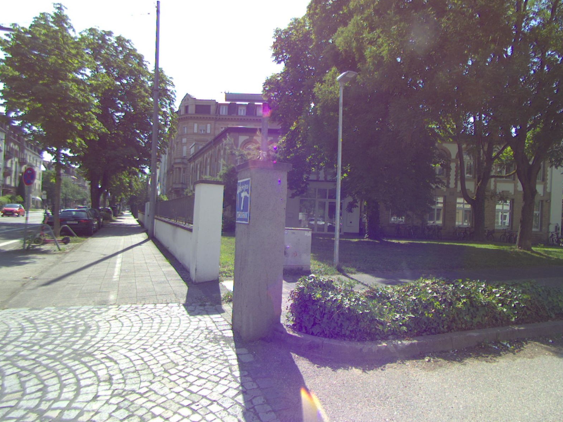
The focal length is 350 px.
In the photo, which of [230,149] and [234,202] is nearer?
[234,202]

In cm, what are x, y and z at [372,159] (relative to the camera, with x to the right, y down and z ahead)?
(365, -196, 1401)

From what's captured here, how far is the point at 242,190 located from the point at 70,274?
541 centimetres

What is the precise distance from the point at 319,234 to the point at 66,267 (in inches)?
572

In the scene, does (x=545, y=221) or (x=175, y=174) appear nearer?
(x=545, y=221)

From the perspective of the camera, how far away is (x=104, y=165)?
2588cm

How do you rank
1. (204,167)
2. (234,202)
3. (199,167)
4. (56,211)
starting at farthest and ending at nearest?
(199,167)
(204,167)
(56,211)
(234,202)

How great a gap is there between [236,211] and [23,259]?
28.1 feet

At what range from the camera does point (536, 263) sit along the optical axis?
10.8 meters

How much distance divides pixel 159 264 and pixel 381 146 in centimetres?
796

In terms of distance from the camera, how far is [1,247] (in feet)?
40.7

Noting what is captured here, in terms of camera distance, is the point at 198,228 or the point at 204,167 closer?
the point at 198,228

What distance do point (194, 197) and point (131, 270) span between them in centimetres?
239

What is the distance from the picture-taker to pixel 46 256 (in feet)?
34.0

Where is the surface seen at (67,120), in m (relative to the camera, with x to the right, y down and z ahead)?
(-9.39, -3.79, 15.44)

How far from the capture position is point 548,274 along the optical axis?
346 inches

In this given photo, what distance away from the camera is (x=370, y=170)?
1408cm

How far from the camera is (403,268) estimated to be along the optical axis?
29.9 feet

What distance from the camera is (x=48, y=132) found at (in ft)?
45.4

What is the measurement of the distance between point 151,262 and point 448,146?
24877 millimetres

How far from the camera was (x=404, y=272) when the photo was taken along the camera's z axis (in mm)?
8603

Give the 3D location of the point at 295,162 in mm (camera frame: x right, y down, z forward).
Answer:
(832, -2703, 20205)

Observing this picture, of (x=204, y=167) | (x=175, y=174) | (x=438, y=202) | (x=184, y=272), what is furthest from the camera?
(x=175, y=174)
